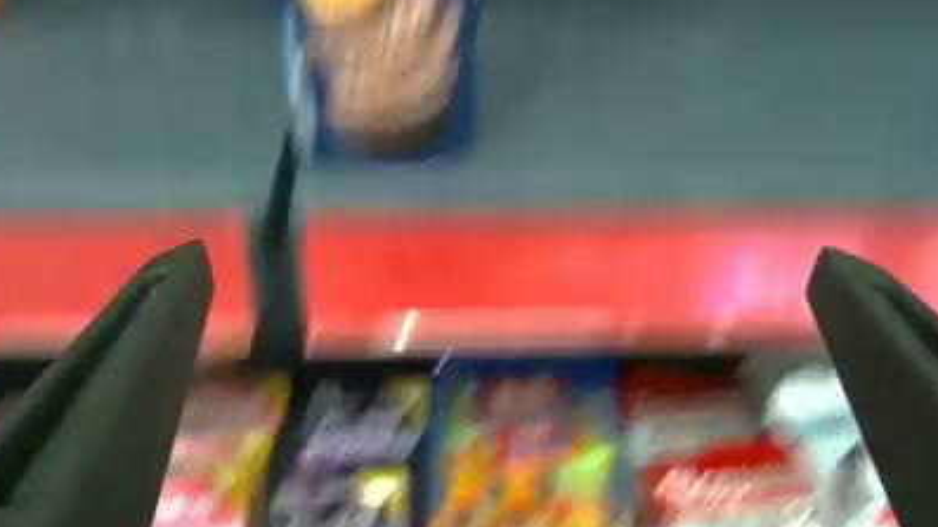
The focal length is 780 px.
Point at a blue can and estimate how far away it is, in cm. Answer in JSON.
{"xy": [383, 10], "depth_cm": 21.5}
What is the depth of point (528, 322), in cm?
25.5
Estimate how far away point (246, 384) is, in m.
0.688
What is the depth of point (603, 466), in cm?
62.3
